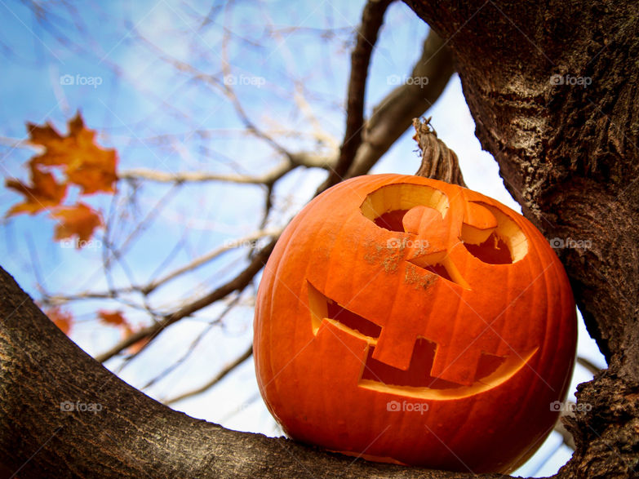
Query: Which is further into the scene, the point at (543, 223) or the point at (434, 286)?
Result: point at (543, 223)
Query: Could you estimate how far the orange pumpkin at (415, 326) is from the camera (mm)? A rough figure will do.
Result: 592
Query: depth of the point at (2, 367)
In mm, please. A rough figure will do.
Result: 549
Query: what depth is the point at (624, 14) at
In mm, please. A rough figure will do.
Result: 610
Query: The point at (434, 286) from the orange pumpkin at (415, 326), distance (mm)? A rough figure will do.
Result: 34
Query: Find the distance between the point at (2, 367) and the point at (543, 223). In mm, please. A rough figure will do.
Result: 445
